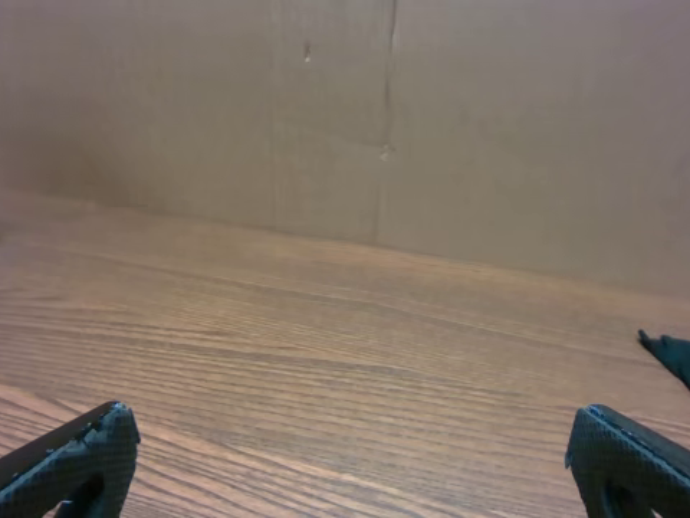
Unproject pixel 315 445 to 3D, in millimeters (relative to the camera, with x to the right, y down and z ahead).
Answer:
(-21, 131, 327)

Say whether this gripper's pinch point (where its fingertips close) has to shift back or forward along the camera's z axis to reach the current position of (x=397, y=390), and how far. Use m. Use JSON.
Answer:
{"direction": "forward", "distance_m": 0.289}

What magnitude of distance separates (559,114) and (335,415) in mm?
411

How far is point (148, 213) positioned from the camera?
70.4 centimetres

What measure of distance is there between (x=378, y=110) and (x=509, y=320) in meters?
0.29

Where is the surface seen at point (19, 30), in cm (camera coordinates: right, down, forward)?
(-44.3, -31.0, 63.4)

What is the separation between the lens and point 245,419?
0.34 meters

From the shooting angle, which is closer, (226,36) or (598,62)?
(598,62)

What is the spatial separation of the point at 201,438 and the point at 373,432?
0.398ft

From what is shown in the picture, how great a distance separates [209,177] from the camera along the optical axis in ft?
2.18

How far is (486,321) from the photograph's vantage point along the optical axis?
48.9cm

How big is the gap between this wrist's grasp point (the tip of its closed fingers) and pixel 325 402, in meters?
0.28

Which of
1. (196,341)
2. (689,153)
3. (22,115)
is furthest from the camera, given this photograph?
(22,115)

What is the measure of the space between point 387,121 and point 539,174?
0.637 feet

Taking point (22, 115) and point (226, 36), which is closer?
point (226, 36)

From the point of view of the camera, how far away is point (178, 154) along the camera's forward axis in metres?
0.66

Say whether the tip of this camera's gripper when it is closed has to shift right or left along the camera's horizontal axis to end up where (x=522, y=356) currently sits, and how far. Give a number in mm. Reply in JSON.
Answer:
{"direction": "right", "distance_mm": 166}

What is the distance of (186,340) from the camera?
42.7cm

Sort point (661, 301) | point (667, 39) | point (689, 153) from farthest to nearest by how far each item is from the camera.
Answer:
1. point (661, 301)
2. point (689, 153)
3. point (667, 39)

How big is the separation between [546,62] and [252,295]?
0.41 m

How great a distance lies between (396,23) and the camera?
51.9cm

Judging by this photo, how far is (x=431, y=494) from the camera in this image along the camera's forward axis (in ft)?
0.97

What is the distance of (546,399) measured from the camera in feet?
1.26

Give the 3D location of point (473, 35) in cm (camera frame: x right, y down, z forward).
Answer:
(14.1, -24.5, 50.5)

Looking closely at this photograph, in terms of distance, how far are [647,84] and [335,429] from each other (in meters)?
0.47

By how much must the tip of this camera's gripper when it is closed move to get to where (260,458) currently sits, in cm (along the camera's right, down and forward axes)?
(-5.8, 10.0, 21.9)

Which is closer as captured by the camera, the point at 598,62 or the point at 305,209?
the point at 598,62
